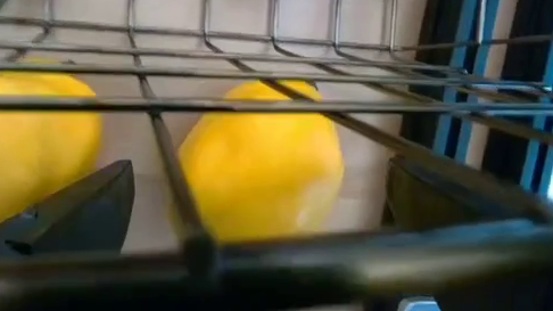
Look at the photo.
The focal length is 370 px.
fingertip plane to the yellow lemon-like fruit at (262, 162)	0.6 cm
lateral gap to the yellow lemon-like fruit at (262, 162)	0.1 cm to the right
